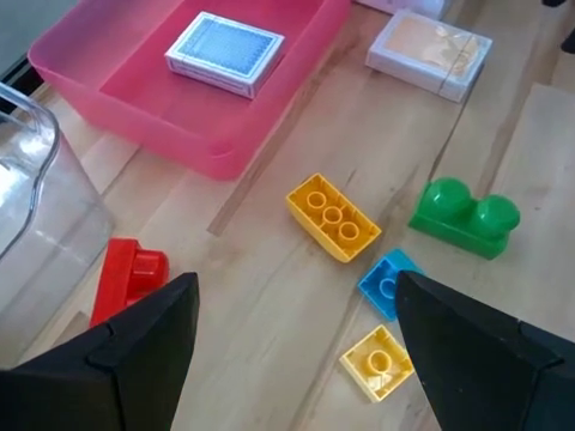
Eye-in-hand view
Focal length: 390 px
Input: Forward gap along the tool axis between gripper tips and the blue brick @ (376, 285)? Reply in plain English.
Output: That'd be 128 millimeters.
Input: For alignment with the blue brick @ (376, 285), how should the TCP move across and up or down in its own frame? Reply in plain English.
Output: Go 63 millimeters to the right and 72 millimeters down.
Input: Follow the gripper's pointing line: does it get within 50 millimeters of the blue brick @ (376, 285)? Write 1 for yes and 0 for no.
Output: 0
